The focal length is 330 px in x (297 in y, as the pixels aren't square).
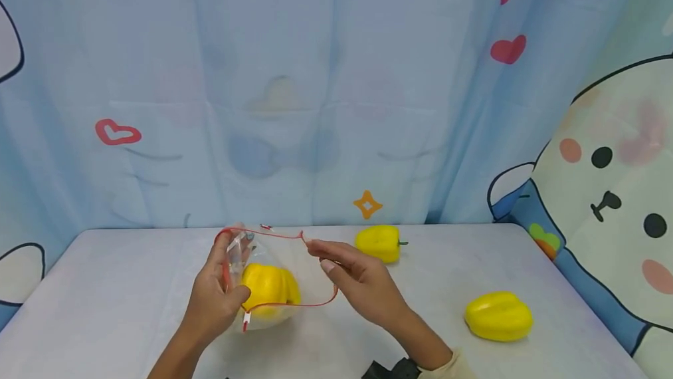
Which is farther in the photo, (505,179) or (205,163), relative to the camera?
(505,179)

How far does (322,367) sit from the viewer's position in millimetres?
479

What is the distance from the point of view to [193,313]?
0.354m

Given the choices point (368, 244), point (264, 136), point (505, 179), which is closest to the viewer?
point (264, 136)

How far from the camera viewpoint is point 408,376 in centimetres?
36.2

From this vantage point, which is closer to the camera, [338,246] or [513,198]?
[338,246]

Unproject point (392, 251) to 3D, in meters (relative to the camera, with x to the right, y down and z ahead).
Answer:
(0.107, 0.133, 0.636)

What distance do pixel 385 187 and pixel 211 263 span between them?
0.420 m

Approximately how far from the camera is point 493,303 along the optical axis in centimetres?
52.4

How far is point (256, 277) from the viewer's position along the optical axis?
1.414 feet

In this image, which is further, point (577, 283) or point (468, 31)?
point (577, 283)

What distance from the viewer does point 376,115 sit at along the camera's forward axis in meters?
0.577

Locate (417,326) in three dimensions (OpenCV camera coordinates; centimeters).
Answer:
(9.0, 17.0, 36.6)

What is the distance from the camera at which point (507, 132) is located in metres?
0.648

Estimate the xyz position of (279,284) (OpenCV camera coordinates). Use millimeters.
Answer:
(-79, 147, 445)

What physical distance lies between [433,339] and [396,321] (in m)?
0.049

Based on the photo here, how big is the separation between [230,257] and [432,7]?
0.462 metres

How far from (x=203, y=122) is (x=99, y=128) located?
0.169m

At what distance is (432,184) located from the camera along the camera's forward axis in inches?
27.77

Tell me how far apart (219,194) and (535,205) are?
69.5 centimetres

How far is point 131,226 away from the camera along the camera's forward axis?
702 mm

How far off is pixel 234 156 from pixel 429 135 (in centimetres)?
35.8

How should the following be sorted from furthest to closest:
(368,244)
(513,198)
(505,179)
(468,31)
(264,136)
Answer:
(513,198)
(505,179)
(368,244)
(264,136)
(468,31)
